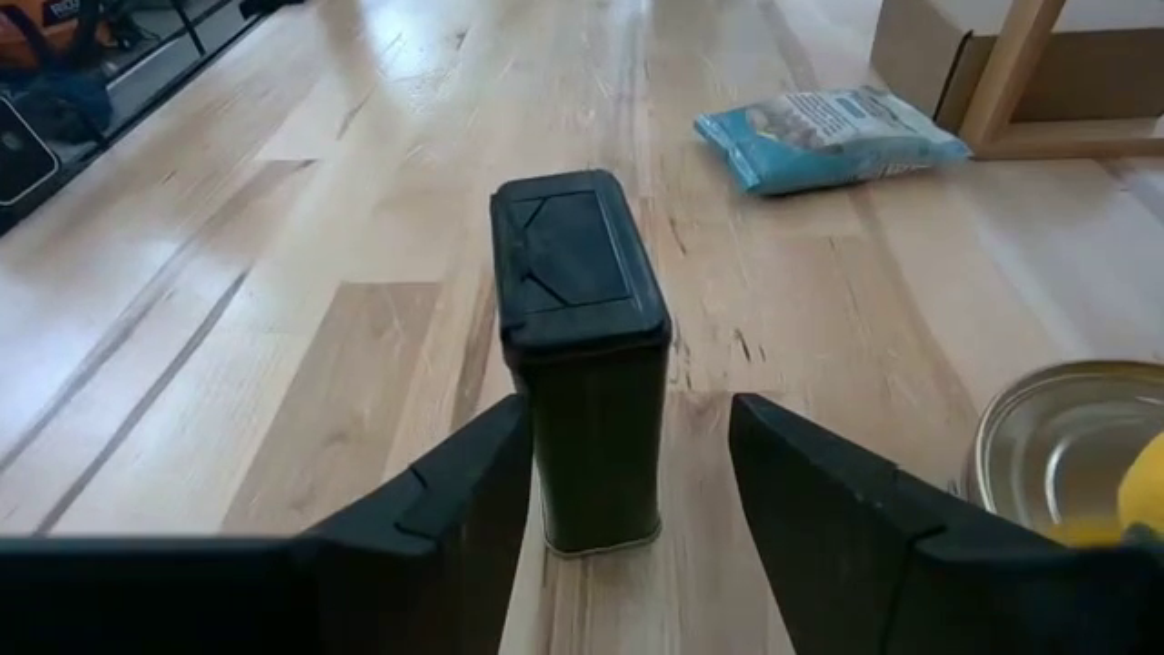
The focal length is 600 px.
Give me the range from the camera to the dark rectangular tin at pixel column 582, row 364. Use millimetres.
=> That's 104 mm.
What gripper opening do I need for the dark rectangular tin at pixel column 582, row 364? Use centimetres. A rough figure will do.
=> Maybe 3 cm.
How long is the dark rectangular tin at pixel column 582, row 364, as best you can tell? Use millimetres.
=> Estimated 96 mm.
